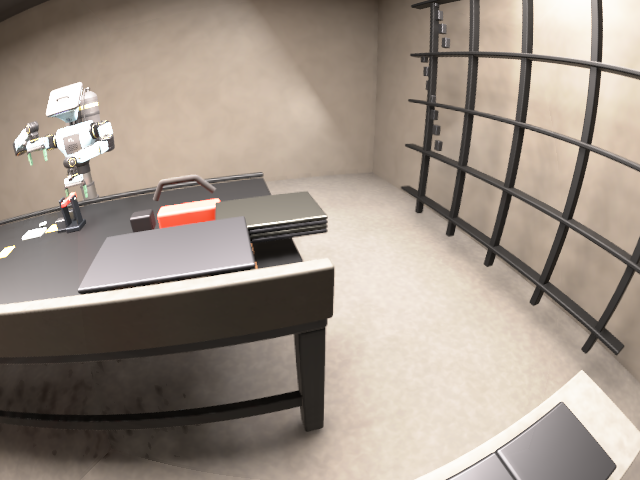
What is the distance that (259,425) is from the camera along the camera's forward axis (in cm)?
126.5

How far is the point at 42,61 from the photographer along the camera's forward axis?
2444mm

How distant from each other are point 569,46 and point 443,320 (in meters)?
2.185

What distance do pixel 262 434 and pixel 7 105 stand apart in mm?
5219

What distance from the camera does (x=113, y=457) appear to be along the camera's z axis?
0.977 meters

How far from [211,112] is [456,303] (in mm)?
3628

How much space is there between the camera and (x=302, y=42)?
11.715 ft

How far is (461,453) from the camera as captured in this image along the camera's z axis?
1.081 meters

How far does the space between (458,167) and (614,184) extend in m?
1.219

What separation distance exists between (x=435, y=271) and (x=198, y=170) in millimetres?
3315

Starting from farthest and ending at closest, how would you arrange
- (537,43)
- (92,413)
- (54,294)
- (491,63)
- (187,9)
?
(187,9)
(491,63)
(537,43)
(92,413)
(54,294)

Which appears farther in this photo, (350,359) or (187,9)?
(187,9)

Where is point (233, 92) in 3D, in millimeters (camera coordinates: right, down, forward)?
(-1142, -1947, 3644)

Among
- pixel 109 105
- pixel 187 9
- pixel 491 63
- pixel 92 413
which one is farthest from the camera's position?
pixel 109 105

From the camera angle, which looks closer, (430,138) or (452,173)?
(430,138)

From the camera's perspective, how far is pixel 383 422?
4.199 ft

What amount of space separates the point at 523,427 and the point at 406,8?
4.184m

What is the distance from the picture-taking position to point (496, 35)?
6.407 feet

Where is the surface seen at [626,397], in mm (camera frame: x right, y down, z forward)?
(1943, 998, 1064)

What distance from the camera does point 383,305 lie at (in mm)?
2050

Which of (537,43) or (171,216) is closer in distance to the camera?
(171,216)

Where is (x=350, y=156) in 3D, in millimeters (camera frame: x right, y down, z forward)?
(467, -1279, 4592)

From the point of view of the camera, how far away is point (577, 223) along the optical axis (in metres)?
1.320
